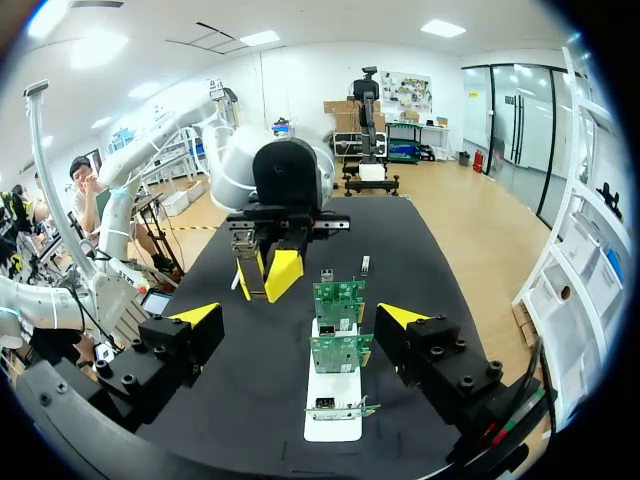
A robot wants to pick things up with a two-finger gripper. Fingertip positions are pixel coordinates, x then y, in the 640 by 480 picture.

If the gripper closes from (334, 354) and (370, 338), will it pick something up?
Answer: No

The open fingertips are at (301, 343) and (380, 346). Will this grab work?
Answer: Yes

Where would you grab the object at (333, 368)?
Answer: [[301, 348], [377, 340]]

